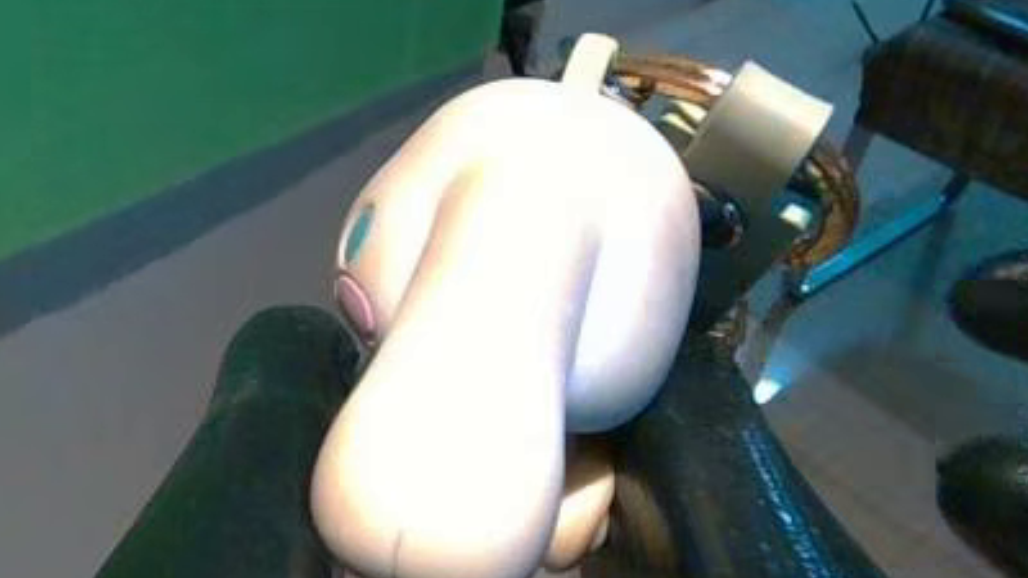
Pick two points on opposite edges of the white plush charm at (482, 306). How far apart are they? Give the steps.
Actual size: about 2.7 cm
Opposite edges: (338, 258), (668, 368)
Size in pixels = sqrt((668 - 338)^2 + (368 - 258)^2) = 348 px
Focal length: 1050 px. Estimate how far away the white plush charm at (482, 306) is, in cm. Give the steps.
Depth = focal length * actual size / size in pixels = 1050 * 2.7 / 348 = 8.1 cm
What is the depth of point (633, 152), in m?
0.08
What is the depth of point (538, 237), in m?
0.08
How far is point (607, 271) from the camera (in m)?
0.08
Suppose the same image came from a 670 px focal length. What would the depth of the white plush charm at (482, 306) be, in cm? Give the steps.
Depth = focal length * actual size / size in pixels = 670 * 2.7 / 348 = 5.2 cm
